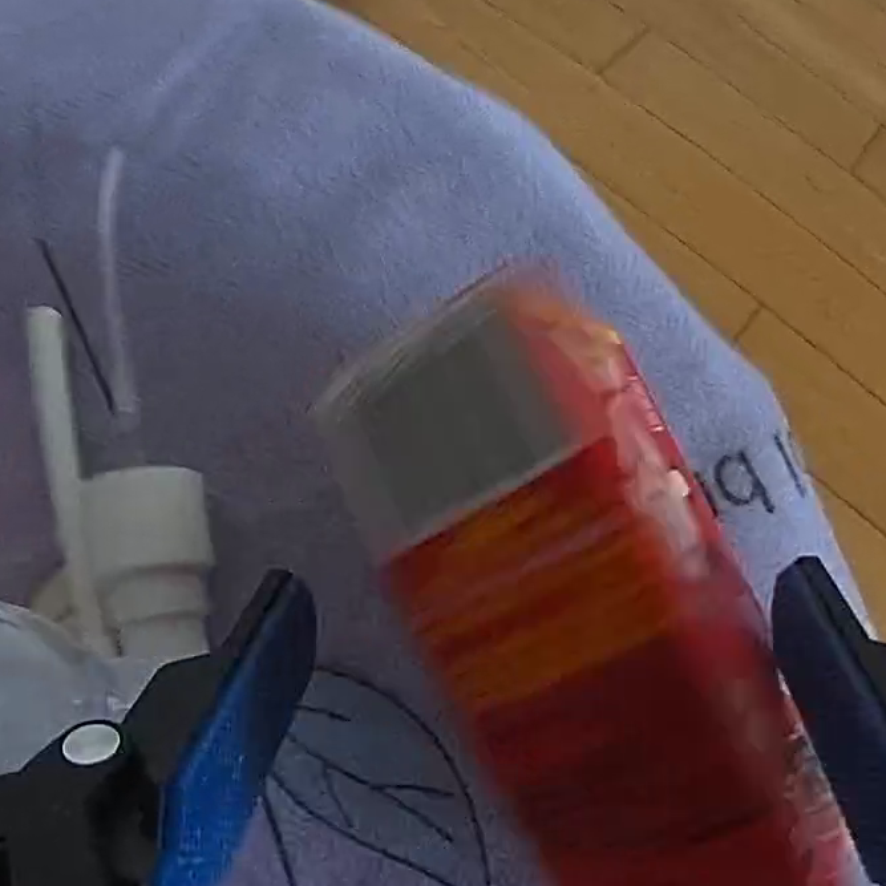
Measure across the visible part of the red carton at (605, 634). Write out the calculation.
Physical size ≈ 4.7 cm
Endpoints: (459, 711), (736, 567)
Size in the image = √((736 − 459)² + (711 − 567)²) = 312 px
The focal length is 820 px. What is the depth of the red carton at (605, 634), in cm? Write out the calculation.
Distance from the camera = focal length × physical size / size in the image = 820 × 4.7 / 312 = 12.4 cm
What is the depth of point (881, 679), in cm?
8.5
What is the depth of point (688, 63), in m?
0.97
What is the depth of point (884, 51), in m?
1.07
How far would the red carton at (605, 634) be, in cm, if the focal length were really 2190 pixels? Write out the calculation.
Distance from the camera = focal length × physical size / size in the image = 2190 × 4.7 / 312 = 33.0 cm
